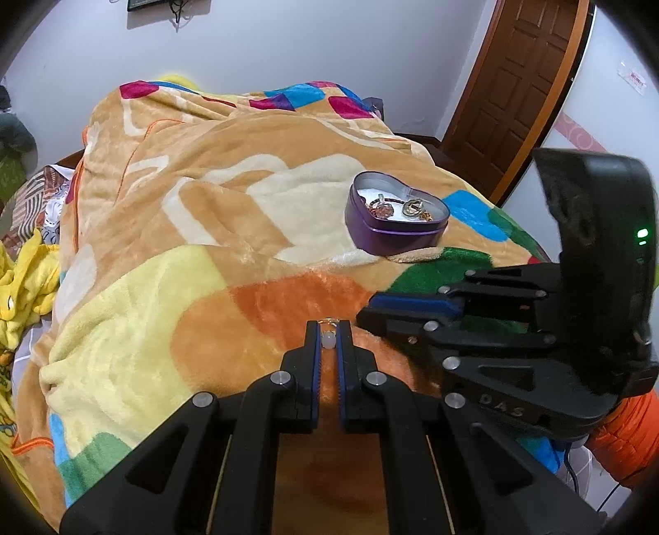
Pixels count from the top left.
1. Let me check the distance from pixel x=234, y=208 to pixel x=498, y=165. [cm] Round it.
197 centimeters
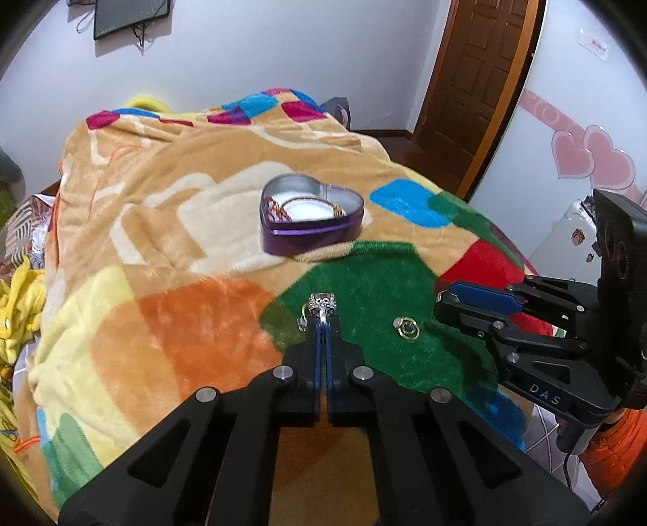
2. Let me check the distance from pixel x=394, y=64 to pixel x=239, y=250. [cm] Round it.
194 centimeters
